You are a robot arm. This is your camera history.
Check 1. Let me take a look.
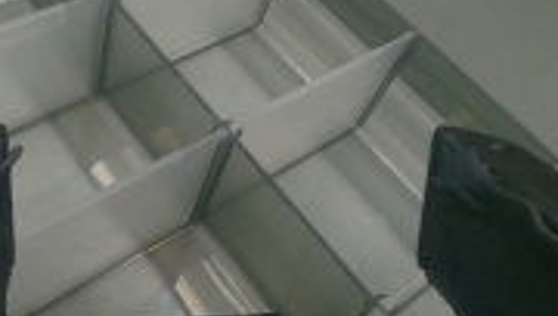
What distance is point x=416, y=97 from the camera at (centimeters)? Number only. 19.7
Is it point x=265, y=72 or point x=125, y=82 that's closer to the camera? point x=125, y=82
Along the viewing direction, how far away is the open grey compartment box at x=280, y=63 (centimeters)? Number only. 22.1
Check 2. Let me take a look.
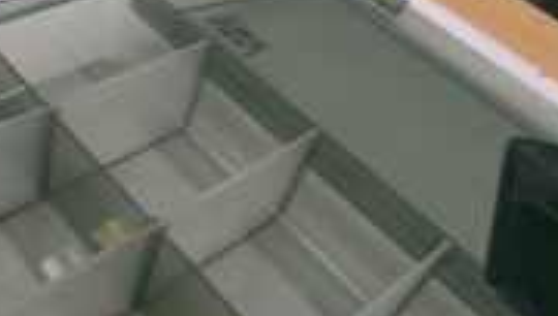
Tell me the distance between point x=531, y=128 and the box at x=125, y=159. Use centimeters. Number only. 17.9
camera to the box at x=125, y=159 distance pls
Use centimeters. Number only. 23.0
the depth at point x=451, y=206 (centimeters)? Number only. 26.7
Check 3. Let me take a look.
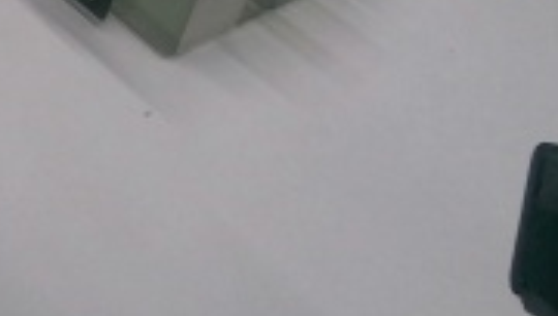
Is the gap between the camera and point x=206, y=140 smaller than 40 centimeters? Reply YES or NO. YES
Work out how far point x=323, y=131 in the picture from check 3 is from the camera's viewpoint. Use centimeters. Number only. 23.6
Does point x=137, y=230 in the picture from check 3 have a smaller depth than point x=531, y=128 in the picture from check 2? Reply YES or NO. YES
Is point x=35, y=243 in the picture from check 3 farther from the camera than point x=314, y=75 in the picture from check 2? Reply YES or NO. NO
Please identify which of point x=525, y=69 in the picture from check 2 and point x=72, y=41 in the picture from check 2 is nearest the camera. point x=72, y=41 in the picture from check 2
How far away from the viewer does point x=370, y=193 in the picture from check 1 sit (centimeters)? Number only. 20.3
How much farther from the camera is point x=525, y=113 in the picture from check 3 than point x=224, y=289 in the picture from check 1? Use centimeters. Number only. 13.0
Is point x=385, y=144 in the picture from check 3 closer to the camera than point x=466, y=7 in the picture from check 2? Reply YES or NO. YES
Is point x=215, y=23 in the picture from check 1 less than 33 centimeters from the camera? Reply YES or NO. YES
